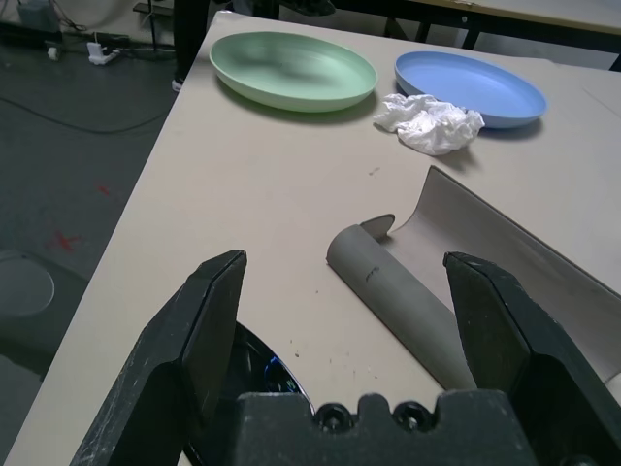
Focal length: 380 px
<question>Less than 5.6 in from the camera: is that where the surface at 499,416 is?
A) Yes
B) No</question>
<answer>A)</answer>
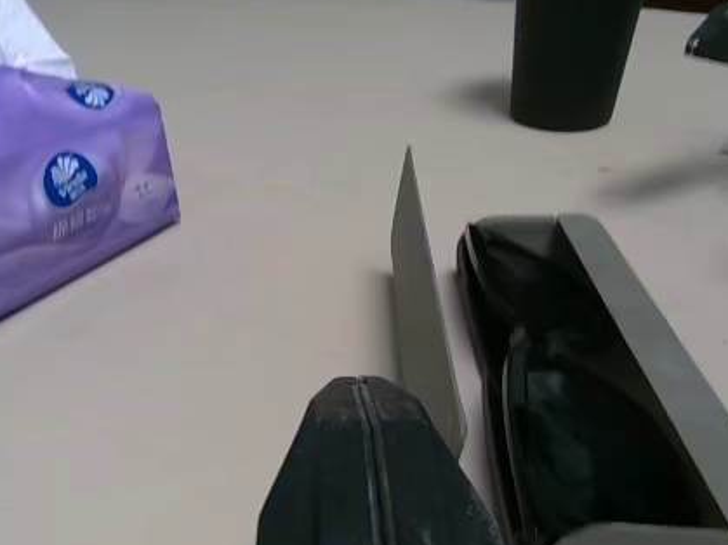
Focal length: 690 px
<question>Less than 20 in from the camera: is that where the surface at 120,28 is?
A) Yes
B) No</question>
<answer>B)</answer>
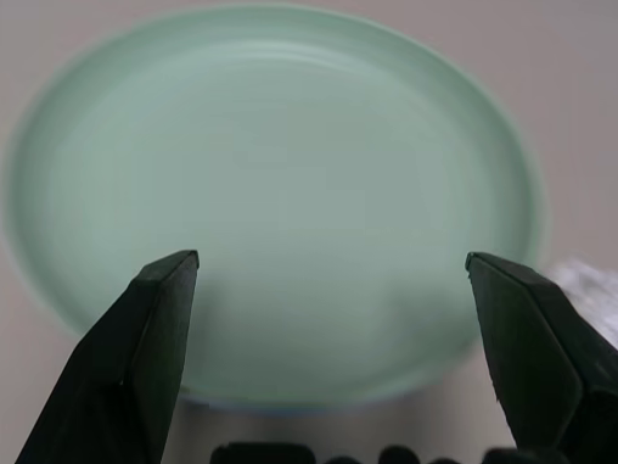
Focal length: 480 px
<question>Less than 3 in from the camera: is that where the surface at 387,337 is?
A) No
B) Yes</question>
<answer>A)</answer>
